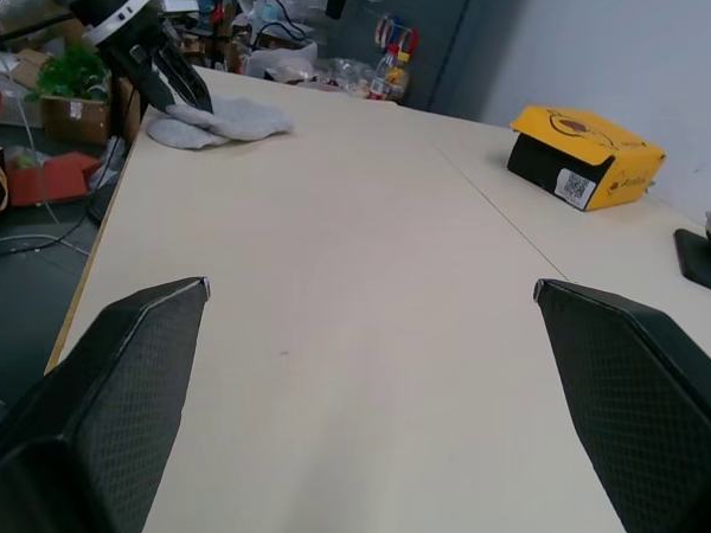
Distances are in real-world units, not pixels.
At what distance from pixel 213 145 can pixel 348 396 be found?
0.338 metres

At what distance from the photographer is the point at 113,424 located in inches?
2.35

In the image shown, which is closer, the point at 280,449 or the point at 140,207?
the point at 280,449

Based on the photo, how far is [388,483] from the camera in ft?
0.666

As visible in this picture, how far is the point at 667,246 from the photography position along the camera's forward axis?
564 mm

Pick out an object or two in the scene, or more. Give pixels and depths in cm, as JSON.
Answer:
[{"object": "socks", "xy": [224, 120], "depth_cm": 48.2}]

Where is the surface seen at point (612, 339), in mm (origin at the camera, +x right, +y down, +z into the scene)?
(42, 12, 76)

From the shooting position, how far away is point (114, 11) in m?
0.398

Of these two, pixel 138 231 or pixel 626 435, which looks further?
pixel 138 231

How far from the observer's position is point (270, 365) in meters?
0.246

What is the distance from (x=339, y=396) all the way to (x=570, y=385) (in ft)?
0.535

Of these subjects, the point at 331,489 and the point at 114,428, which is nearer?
the point at 114,428

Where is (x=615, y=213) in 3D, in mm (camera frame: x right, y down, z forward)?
(350, -71, 628)

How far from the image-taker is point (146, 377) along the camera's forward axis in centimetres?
7.0

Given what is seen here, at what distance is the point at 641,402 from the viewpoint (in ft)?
0.224

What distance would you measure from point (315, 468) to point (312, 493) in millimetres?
12

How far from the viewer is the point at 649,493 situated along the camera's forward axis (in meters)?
0.066

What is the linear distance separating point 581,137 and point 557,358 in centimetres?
58.3
